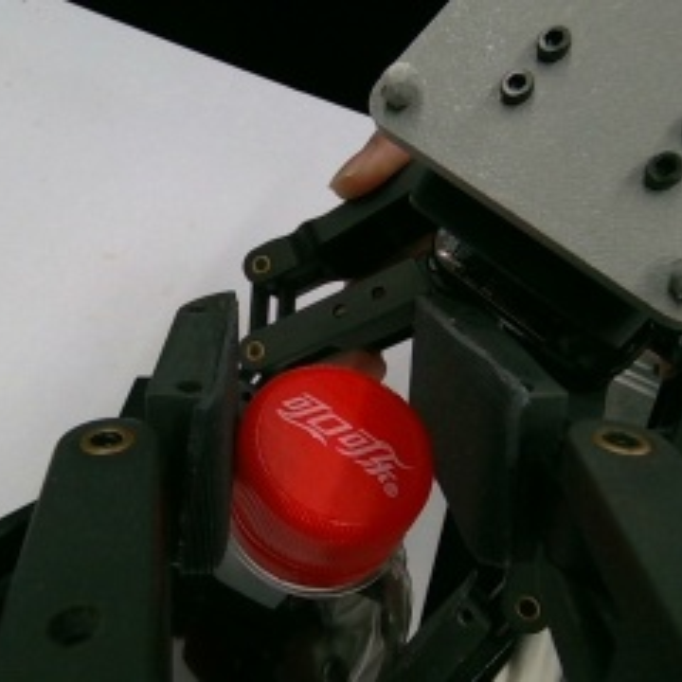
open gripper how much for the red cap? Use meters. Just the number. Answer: 0.026
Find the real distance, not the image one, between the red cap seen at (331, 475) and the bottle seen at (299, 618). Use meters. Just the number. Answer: 0.055
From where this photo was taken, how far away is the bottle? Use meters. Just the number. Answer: 0.122
